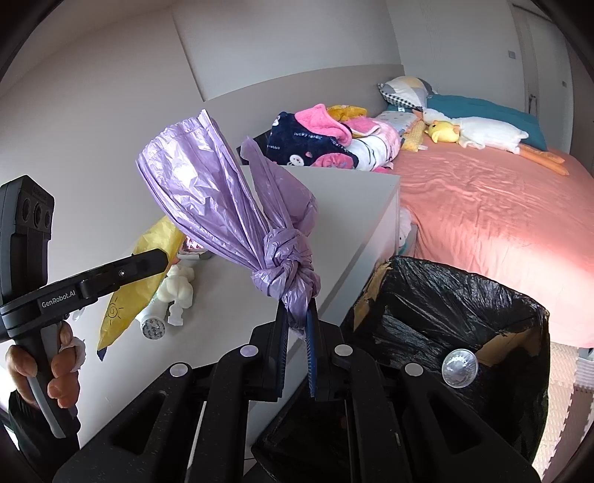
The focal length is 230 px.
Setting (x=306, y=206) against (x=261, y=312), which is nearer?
(x=306, y=206)

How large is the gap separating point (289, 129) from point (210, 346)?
2.006 ft

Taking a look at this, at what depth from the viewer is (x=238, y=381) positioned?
2.40 inches

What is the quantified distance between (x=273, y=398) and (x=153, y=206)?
0.582 meters

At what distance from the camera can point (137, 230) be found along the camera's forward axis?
47.2 cm

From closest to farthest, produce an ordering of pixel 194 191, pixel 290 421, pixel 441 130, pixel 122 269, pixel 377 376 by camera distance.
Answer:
pixel 377 376 → pixel 194 191 → pixel 122 269 → pixel 290 421 → pixel 441 130

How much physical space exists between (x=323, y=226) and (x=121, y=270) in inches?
9.99

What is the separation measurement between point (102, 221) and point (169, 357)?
400mm

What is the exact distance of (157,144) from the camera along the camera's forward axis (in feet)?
0.317

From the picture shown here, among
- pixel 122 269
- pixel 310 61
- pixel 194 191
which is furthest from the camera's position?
pixel 310 61

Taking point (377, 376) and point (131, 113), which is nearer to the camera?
point (377, 376)

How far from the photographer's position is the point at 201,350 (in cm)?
21.9

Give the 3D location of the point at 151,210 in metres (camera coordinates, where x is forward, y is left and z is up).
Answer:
(0.492, 0.372, 0.101)

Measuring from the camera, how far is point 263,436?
0.207 meters

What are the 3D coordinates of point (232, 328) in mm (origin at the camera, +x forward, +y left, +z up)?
(232, 70, -86)

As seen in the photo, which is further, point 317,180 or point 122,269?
point 317,180

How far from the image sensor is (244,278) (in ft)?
0.924

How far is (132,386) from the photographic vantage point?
0.633 ft

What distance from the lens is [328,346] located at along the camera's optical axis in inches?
3.29

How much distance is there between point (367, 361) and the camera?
0.071 metres

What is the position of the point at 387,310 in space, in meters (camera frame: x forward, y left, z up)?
(0.428, -0.182, -0.122)

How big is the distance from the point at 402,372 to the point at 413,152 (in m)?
1.246

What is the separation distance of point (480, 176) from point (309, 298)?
110.7cm
